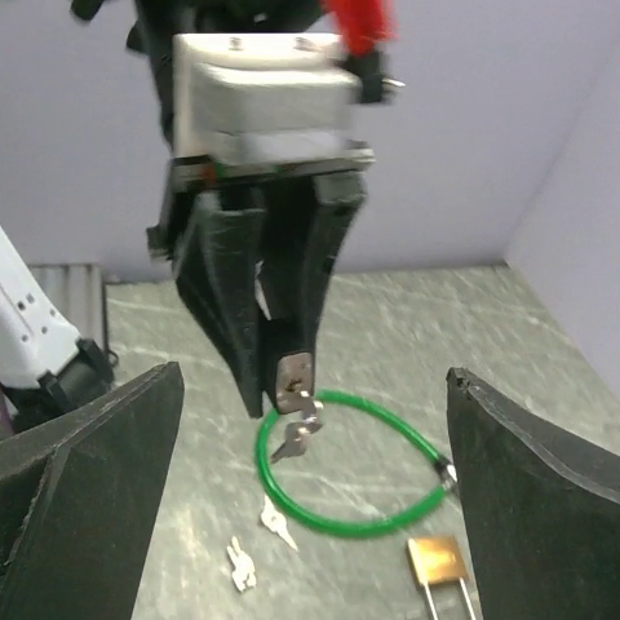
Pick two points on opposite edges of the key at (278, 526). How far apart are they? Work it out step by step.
Actual size: about 5.5 cm
Edge pixels: (263, 508), (297, 548)
Apparent size = sqrt((297 - 263)^2 + (548 - 508)^2) = 52 px
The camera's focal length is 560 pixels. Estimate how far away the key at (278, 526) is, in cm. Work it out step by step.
Depth = focal length * actual size / apparent size = 560 * 5.5 / 52 = 59.2 cm
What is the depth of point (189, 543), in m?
0.56
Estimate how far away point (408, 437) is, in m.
0.71
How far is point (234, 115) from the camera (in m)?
0.15
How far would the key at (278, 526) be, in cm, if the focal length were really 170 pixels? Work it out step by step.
Depth = focal length * actual size / apparent size = 170 * 5.5 / 52 = 18.0 cm
